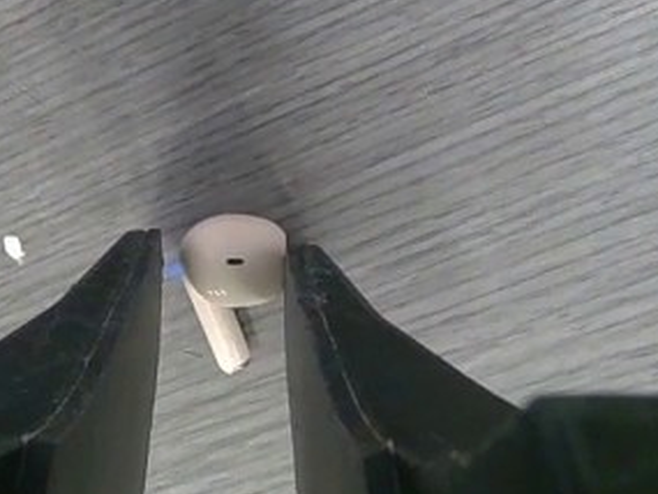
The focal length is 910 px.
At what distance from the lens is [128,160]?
149 mm

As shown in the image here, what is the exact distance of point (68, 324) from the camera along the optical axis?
0.10 metres

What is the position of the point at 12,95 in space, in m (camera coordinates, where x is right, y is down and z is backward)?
(-0.053, -0.025, -0.144)

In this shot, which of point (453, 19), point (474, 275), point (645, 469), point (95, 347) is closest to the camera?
point (645, 469)

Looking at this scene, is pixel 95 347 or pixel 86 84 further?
pixel 86 84

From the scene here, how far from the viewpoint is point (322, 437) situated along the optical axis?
3.43 inches

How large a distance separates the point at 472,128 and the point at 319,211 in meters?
0.03

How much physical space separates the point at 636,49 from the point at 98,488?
0.10 meters

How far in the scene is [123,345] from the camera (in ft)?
0.33

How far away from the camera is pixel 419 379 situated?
0.09 m

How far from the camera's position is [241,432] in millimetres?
175

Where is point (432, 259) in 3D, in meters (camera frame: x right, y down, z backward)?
(0.017, 0.002, -0.157)

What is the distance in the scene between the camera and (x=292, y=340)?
0.419ft

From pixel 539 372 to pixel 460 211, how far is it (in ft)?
0.12

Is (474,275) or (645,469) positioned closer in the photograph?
(645,469)

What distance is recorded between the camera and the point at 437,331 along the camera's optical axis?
164 mm

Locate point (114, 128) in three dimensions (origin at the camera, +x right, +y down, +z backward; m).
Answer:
(-0.036, -0.020, -0.147)

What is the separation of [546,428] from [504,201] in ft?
0.39

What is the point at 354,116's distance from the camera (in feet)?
0.48

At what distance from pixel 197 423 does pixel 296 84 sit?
70 mm

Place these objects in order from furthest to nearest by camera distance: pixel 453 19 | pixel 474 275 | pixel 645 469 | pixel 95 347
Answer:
1. pixel 474 275
2. pixel 453 19
3. pixel 95 347
4. pixel 645 469
